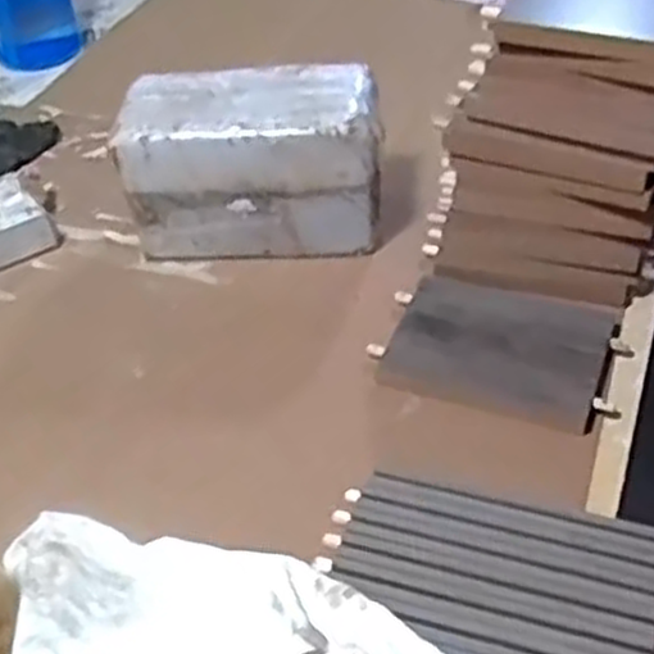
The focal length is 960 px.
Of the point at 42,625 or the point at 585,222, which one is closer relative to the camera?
the point at 42,625

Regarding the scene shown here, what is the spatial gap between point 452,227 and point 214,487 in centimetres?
30.1

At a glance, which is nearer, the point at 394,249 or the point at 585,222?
the point at 585,222

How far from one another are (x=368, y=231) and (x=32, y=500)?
1.151ft

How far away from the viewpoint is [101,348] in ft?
2.501

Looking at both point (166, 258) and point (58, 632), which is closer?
point (58, 632)

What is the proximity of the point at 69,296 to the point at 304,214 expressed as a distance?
0.678 ft

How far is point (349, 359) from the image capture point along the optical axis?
0.732 m

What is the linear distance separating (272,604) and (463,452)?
25.4 cm

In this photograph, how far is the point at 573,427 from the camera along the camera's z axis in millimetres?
672

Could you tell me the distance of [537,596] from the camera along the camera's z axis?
44.6 cm

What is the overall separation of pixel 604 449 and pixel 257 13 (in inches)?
32.50

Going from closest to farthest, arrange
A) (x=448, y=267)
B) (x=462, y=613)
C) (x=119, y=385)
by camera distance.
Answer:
(x=462, y=613)
(x=119, y=385)
(x=448, y=267)

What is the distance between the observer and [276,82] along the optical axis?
808mm

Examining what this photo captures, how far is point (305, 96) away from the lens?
78.4cm

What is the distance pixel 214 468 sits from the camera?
0.644 metres

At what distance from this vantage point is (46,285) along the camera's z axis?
32.51 inches

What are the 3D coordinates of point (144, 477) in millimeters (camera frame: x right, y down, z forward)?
(-119, 98, 628)

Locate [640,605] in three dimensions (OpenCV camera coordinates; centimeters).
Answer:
(14.5, 12.9, 43.4)

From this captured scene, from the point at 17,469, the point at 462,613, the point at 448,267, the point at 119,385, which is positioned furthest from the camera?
the point at 448,267

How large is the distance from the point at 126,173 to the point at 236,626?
0.453m

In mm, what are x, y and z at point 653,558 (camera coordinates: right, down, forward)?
(157, 111, 453)

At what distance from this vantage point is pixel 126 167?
783 millimetres
